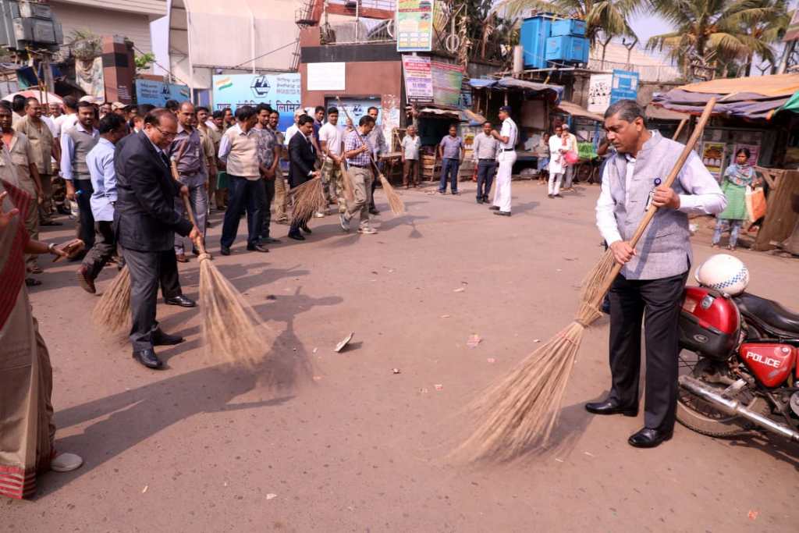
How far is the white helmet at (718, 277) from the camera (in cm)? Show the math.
Edges: (698, 267), (747, 286)
Real span ≈ 30.4 cm
Apparent span = sqrt((747 - 698)^2 + (286 - 267)^2) = 53 px
Focal length ≈ 540 px
Depth = focal length * real span / apparent span = 540 * 30.4 / 53 = 309.7 cm
